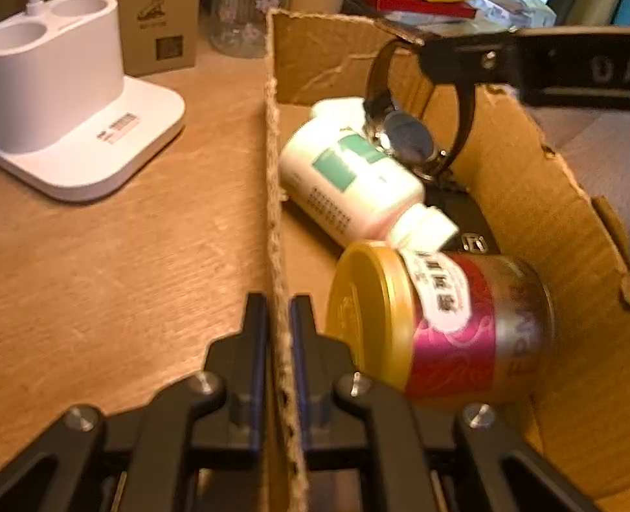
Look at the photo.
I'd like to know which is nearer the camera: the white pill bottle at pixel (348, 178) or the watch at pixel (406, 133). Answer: The white pill bottle.
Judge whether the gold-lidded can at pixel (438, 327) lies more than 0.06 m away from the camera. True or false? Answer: True.
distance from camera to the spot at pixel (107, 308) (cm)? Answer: Approx. 14.1 cm.
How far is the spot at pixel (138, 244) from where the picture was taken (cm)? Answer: Approx. 16.2 cm.
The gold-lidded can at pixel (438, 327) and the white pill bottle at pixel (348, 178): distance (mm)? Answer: Approx. 75 mm.
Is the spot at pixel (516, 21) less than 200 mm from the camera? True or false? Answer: False.
